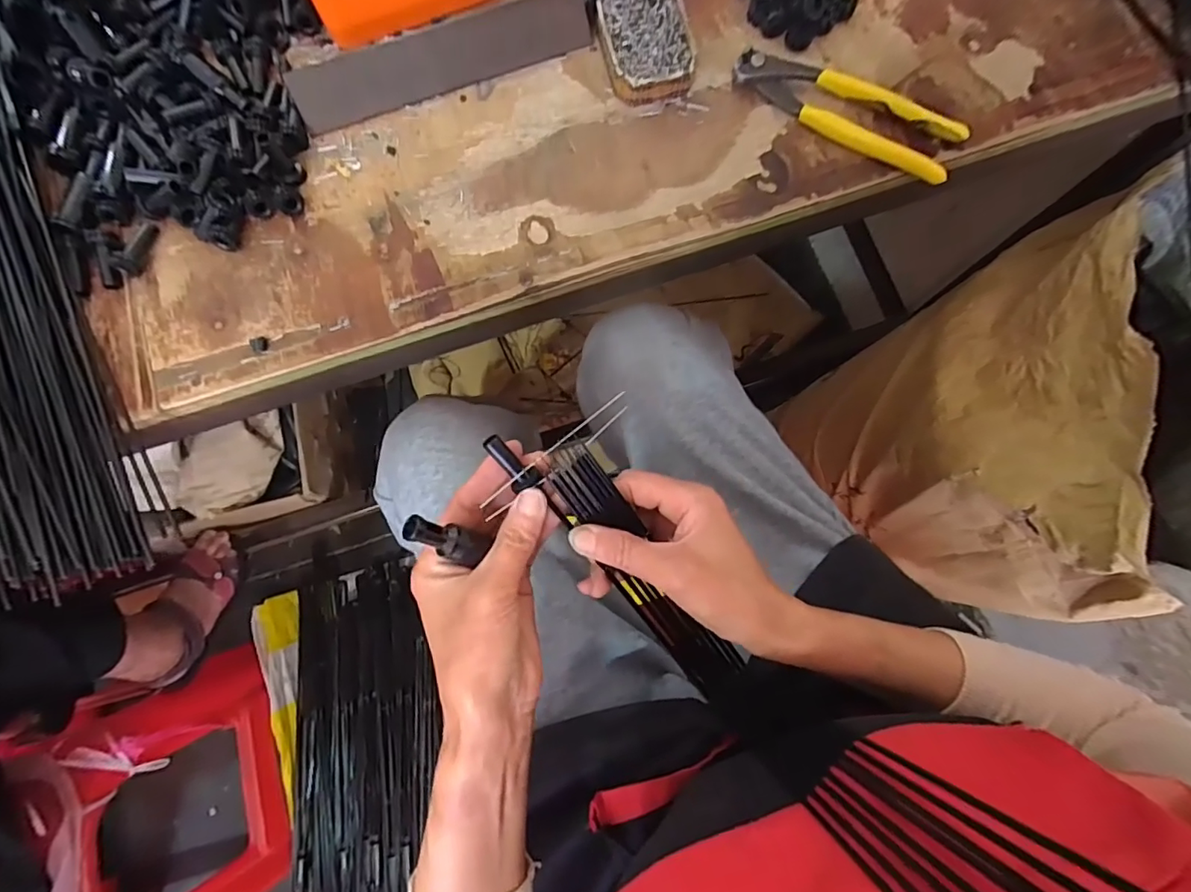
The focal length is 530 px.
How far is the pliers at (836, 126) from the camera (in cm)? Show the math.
Edges: (734, 75), (947, 171)
Real size across the view ~ 16.5 cm
Size in the image = sqrt((947 - 734)**2 + (171 - 75)**2) = 234 px
Depth = focal length * real size / size in the image = 530 * 16.5 / 234 = 37.4 cm
